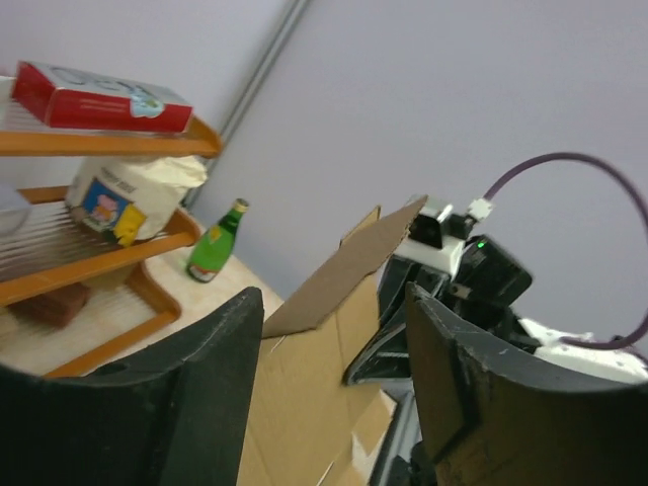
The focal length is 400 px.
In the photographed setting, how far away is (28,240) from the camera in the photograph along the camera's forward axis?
1.412 ft

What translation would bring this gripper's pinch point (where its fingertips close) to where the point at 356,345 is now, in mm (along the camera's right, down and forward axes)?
(20, 59, 154)

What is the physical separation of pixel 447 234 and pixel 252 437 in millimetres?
230

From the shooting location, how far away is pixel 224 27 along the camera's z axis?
74.1cm

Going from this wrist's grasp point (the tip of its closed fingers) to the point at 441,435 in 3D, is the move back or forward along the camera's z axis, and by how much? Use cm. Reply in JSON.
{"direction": "back", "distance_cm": 5.4}

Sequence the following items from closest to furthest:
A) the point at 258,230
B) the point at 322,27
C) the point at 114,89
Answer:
1. the point at 114,89
2. the point at 322,27
3. the point at 258,230

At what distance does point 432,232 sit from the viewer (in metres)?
0.350

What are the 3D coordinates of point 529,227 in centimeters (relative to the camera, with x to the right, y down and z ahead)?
(38.9, -3.2, 76.5)

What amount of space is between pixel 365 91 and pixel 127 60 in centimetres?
44.9

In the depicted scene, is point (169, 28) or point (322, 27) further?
point (322, 27)

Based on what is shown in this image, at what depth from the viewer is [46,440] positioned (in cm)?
4.3

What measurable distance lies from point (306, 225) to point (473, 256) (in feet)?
1.882

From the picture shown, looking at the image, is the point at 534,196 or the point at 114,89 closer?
the point at 114,89

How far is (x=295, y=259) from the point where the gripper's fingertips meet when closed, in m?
0.815

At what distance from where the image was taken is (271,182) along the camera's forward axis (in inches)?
37.26

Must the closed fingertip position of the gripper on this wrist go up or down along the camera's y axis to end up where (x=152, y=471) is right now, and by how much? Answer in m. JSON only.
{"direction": "down", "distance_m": 0.019}

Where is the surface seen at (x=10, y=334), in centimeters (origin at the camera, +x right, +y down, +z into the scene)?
(-35.6, 10.2, 43.7)

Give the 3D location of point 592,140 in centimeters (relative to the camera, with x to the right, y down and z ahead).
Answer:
(47.3, -18.5, 70.1)

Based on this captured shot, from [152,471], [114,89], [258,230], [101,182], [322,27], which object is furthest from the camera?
[258,230]

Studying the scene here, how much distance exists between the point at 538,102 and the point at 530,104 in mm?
14

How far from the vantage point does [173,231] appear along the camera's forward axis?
59.4cm

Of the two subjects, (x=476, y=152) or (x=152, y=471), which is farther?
(x=476, y=152)

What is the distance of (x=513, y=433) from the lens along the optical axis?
5.7cm

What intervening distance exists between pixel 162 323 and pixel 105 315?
8.2cm

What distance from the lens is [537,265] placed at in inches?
30.30

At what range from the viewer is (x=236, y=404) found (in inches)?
4.30

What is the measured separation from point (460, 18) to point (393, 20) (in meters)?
0.129
